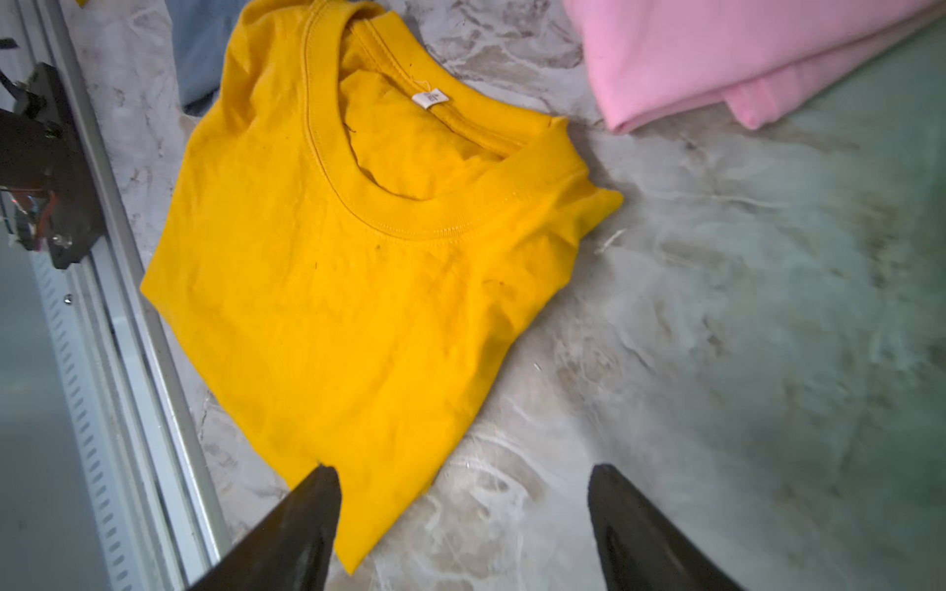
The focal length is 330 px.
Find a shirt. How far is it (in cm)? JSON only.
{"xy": [376, 228], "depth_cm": 18.4}
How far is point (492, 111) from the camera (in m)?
0.179
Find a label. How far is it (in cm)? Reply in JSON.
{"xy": [425, 99], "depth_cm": 18.4}
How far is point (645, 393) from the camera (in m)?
0.152
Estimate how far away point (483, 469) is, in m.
0.175
